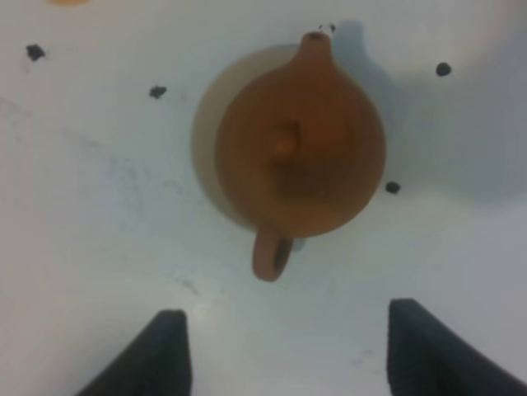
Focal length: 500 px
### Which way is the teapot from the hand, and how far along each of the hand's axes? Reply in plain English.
1.7 centimeters to the right, 0.6 centimeters up and 11.8 centimeters forward to reach the teapot.

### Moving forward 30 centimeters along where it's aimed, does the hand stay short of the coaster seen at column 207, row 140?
No

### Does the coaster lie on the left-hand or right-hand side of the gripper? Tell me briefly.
Hmm, left.

